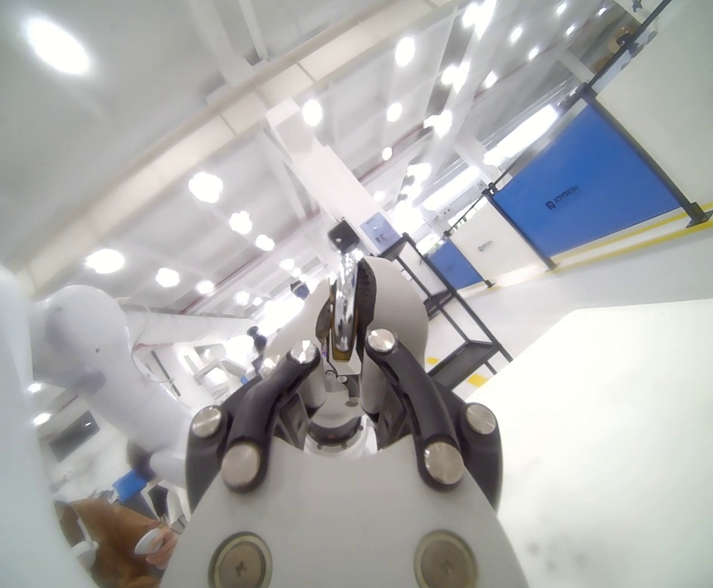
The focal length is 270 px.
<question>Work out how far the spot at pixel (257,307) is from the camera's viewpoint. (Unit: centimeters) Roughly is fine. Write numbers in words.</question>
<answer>six hundred eleven centimetres</answer>
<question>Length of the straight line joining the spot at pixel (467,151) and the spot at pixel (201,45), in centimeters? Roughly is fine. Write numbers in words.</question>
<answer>four hundred fifty-four centimetres</answer>
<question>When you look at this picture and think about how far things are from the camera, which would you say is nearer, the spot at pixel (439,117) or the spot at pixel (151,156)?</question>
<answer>the spot at pixel (151,156)</answer>
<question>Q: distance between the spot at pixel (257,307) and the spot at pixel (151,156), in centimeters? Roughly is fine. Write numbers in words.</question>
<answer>three hundred ninety-four centimetres</answer>
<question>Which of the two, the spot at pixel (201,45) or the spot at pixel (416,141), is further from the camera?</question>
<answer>the spot at pixel (416,141)</answer>
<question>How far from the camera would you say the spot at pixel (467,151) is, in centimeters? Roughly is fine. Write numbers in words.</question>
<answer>five hundred one centimetres</answer>
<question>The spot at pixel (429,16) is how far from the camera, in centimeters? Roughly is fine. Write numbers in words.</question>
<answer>two hundred seventy centimetres</answer>
